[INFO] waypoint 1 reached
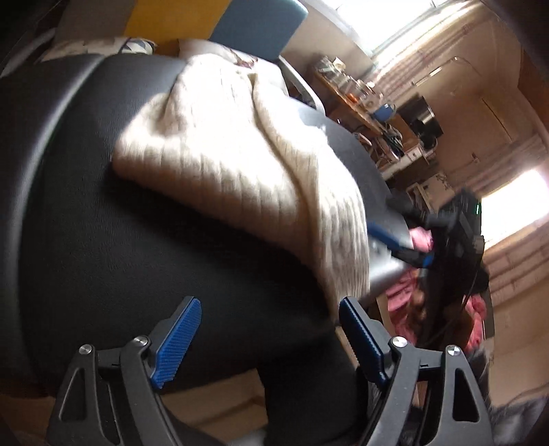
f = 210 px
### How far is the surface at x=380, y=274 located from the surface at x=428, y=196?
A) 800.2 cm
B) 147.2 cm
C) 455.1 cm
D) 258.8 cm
D

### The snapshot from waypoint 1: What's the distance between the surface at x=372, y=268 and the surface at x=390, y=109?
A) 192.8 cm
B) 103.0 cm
A

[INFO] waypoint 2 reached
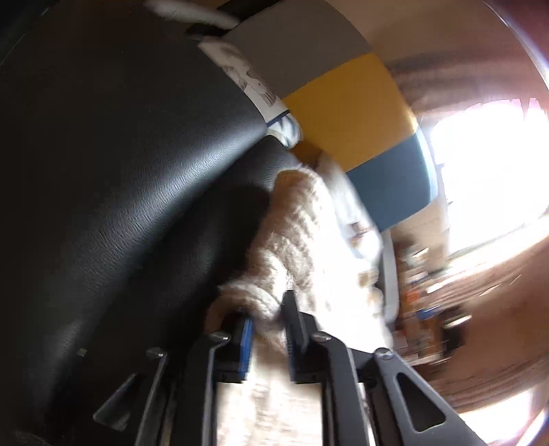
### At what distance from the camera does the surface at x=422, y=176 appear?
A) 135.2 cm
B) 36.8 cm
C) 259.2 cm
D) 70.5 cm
D

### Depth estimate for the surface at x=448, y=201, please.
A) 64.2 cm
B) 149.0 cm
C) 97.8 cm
C

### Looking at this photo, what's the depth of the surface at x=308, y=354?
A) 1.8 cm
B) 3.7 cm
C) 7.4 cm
C

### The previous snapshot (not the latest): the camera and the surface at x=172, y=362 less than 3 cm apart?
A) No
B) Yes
A

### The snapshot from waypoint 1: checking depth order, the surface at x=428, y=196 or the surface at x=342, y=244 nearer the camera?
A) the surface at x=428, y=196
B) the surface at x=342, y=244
B

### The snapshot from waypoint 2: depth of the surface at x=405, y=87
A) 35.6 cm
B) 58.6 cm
B

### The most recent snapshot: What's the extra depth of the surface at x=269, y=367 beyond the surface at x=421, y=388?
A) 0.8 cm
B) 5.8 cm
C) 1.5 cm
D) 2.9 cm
B

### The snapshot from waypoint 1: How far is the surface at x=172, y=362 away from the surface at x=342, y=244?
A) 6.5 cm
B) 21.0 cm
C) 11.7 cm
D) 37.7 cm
B

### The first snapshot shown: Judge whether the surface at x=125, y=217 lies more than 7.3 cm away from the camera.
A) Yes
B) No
A

